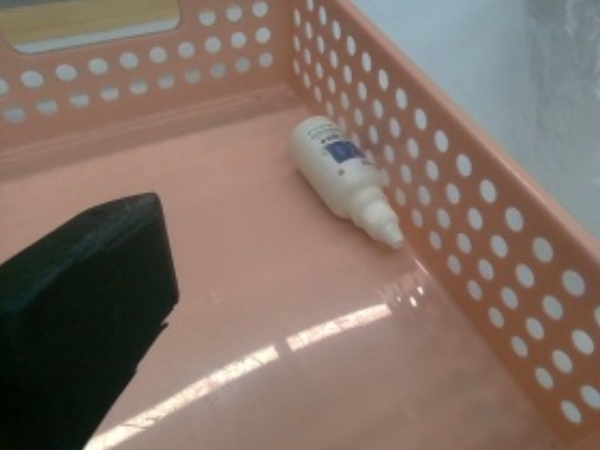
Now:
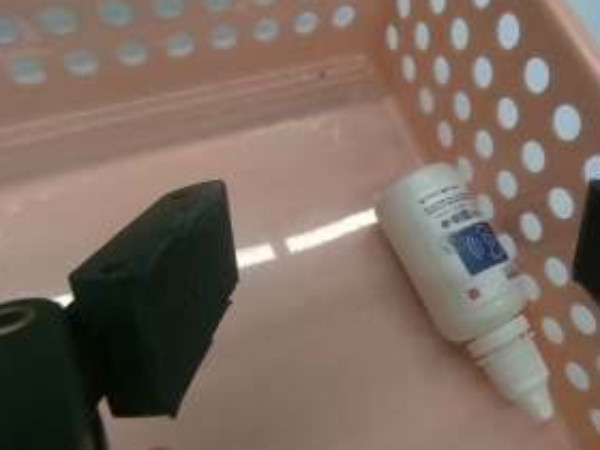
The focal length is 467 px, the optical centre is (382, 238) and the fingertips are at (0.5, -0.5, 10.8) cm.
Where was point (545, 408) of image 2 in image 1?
[396, 235]
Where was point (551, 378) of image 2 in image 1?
[401, 222]
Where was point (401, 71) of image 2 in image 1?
[304, 84]
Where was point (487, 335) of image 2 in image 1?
[353, 197]
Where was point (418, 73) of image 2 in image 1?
[311, 80]
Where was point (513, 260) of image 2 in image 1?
[374, 165]
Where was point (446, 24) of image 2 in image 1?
[315, 42]
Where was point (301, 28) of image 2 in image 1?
[240, 69]
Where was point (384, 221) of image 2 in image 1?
[294, 158]
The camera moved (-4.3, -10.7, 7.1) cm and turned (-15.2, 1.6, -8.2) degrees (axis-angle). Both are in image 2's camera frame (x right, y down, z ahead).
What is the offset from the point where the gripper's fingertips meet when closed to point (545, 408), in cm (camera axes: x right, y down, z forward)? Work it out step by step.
In image 1: (396, 235)
Lens distortion: small
Corrected for the turn = (396, 235) rotated by (15.2, -1.6, 8.2) degrees = (393, 110)
Shift in y = 110 - 408 = -298 px
Pixels from centre = 110 - 238 = -128 px
Depth = (focal length * move down - pixels from centre * move ahead) / shift = (467 * (-10.7) - (-128) * 7.1) / (-298) = (-4996.9 - (-908.8)) / (-298) = -4088.1 / (-298) = 13.7 cm
Right of the camera = (x - centre x) * depth / focal length = (545 - 382) * 13.7 / 467 = 4.8 cm
Down from the camera = (y - centre y) * depth / focal length = (408 - 238) * 13.7 / 467 = 5.0 cm
From the fingertips = (right, down, depth) - fingertips = (4.8, 5.0, 13.7) - (0.5, -0.5, 10.8) = (4.3, 5.5, 2.9) cm
Between the fingers? no
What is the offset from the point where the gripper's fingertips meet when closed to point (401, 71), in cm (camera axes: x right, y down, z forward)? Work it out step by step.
In image 1: (304, 84)
Lens distortion: small
Corrected for the turn = (304, 84) rotated by (15.2, -1.6, 8.2) degrees = (314, -84)
Shift in y = -84 - 71 = -155 px
Pixels from centre = -84 - 238 = -322 px
Depth = (focal length * move down - pixels from centre * move ahead) / shift = (467 * (-10.7) - (-322) * 7.1) / (-155) = (-4996.9 - (-2286.2)) / (-155) = -2710.7 / (-155) = 17.5 cm
Right of the camera = (x - centre x) * depth / focal length = (401 - 382) * 17.5 / 467 = 0.7 cm
Down from the camera = (y - centre y) * depth / focal length = (71 - 238) * 17.5 / 467 = -6.3 cm
From the fingertips = (right, down, depth) - fingertips = (0.7, -6.3, 17.5) - (0.5, -0.5, 10.8) = (0.2, -5.8, 6.7) cm
Between the fingers? no
